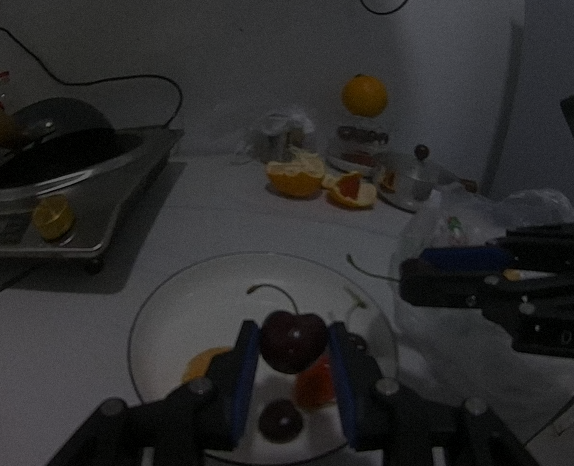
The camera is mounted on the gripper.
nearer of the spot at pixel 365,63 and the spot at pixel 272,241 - The spot at pixel 272,241
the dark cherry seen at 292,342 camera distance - 0.105 metres
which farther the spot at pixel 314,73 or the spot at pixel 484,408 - The spot at pixel 314,73
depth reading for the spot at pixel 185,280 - 0.231 metres
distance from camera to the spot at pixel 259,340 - 0.111 metres
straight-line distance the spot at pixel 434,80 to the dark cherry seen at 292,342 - 0.842 metres
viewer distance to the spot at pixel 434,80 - 0.672 metres
